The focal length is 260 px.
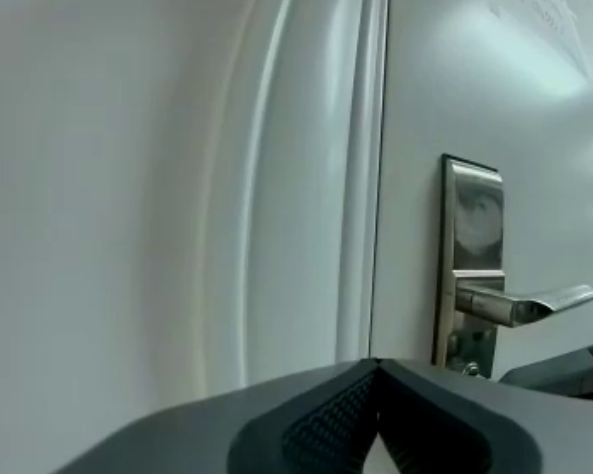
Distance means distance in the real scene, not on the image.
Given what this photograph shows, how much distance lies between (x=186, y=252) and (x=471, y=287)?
0.20 metres

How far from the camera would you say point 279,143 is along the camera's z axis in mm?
152

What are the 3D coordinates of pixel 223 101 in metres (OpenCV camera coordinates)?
(-0.047, -0.080, 0.149)

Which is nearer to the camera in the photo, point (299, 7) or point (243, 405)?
point (243, 405)

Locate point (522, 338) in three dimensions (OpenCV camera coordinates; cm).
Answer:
(23.4, 11.5, 19.3)

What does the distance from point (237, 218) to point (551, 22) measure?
0.58 m

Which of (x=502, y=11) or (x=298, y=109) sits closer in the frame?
(x=298, y=109)

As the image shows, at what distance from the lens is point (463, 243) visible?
176mm

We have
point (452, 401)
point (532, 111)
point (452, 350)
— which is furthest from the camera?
point (532, 111)

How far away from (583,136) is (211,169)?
0.49m

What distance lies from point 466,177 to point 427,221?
55 millimetres

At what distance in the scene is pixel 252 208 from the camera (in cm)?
14.9

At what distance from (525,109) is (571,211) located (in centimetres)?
15.3

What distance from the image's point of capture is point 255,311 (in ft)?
0.49

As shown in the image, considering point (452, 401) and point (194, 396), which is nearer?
point (452, 401)

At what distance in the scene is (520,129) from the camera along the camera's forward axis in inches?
7.78

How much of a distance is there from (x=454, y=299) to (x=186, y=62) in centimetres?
25.7

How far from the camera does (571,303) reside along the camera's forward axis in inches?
4.59

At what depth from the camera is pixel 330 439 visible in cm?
7.2

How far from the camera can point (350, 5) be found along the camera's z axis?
165mm

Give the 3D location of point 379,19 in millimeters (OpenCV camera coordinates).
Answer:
(59, -192, 177)

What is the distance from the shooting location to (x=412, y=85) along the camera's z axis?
7.20 inches

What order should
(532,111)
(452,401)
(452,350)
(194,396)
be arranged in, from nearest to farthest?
(452,401), (194,396), (452,350), (532,111)
